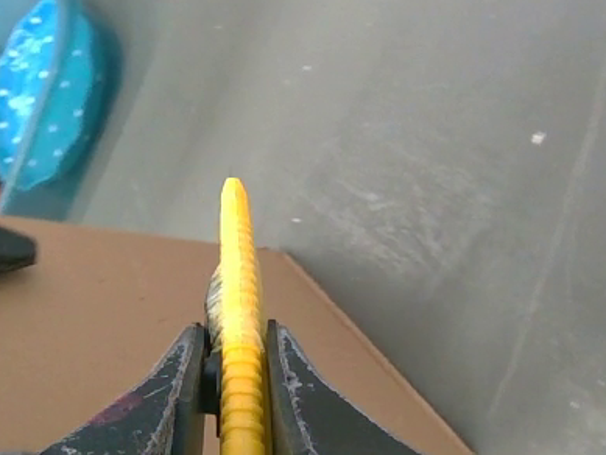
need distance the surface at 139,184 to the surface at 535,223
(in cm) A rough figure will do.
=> Straight line: 33 cm.
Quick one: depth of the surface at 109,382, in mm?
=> Close to 214 mm.
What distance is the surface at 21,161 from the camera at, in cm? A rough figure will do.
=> Estimated at 50 cm.
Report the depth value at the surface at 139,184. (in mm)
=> Estimated at 529 mm.
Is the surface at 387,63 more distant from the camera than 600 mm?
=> No
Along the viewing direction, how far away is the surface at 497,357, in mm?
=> Looks like 328 mm.
